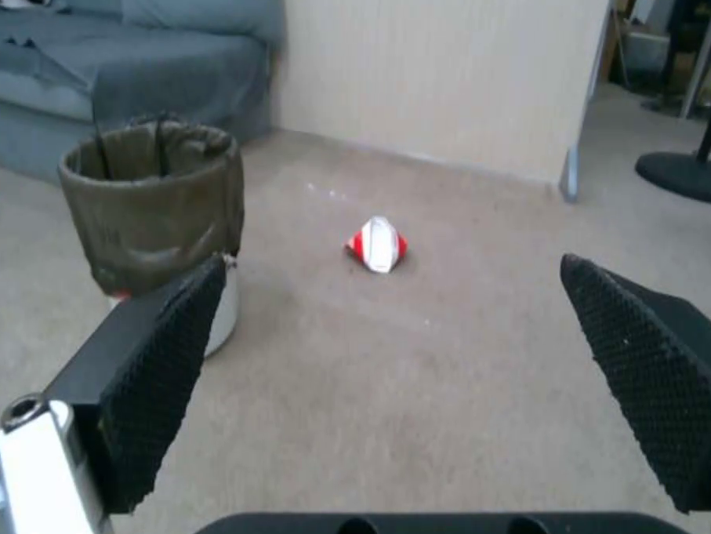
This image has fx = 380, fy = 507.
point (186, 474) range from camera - 49.8 cm
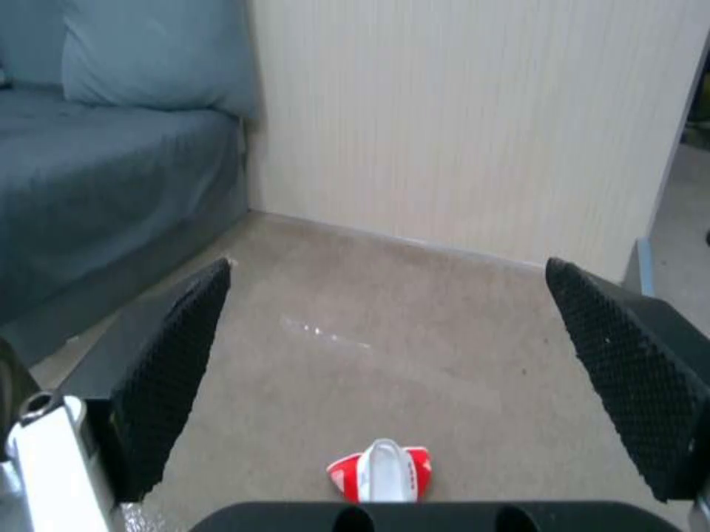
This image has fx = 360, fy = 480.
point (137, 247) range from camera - 86.3 cm
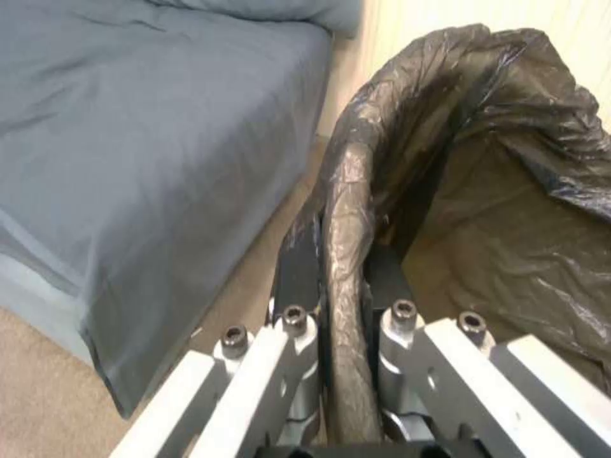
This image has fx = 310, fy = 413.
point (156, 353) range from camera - 39.4 cm
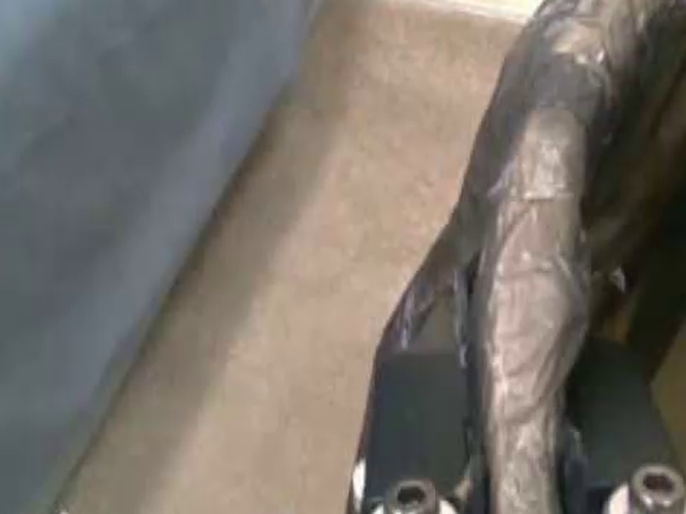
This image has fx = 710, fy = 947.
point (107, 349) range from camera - 46.5 cm
